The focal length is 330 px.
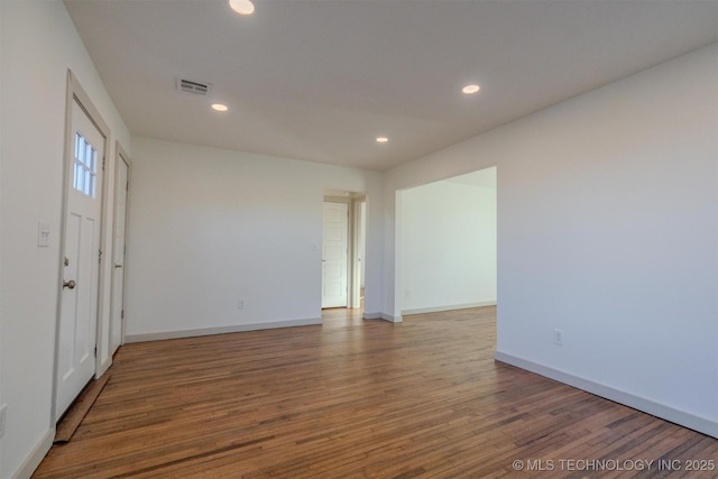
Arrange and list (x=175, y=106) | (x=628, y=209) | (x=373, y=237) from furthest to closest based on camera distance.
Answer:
1. (x=373, y=237)
2. (x=175, y=106)
3. (x=628, y=209)

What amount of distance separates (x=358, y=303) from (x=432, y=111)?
4.32m

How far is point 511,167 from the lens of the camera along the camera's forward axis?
347 cm

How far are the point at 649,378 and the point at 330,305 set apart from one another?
4.86 meters

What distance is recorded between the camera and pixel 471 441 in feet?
6.60

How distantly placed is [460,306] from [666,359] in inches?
174

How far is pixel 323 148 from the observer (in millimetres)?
4430

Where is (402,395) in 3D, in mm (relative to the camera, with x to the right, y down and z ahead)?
(341, 1230, 2635)

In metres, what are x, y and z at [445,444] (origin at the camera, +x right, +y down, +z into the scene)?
(0.51, 1.21, 1.97)

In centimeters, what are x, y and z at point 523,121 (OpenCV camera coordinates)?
(164, -117, 333)

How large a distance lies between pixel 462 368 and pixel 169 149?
4297mm

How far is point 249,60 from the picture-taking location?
7.75 ft

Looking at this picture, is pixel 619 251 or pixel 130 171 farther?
pixel 130 171

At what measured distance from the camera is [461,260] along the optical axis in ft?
22.0

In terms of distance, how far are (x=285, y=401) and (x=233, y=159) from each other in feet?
11.0

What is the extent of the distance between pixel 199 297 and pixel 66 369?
7.11 ft

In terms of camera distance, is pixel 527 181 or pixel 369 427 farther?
pixel 527 181

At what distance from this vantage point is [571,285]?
291 cm

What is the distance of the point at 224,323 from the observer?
4527mm

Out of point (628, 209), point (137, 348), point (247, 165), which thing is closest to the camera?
point (628, 209)

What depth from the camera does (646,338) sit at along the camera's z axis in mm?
2428

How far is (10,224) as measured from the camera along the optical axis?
1.42m

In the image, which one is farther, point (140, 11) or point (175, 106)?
point (175, 106)
